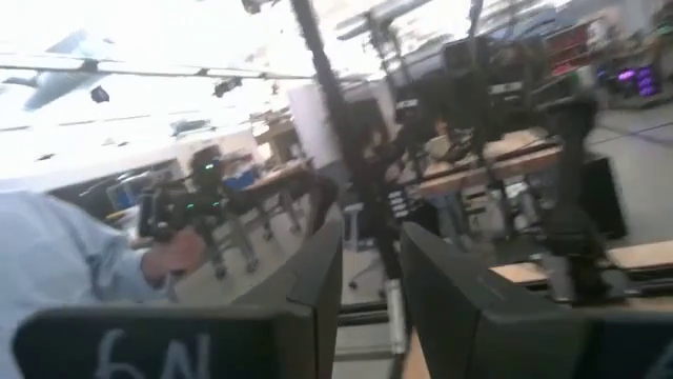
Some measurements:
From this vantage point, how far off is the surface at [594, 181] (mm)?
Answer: 2332 mm
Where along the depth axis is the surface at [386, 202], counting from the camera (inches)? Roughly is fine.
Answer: 29 in
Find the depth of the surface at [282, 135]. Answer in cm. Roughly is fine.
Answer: 466 cm
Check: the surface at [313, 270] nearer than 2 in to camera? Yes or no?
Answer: no
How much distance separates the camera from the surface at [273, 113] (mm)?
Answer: 4614 mm
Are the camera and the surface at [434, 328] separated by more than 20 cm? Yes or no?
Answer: no
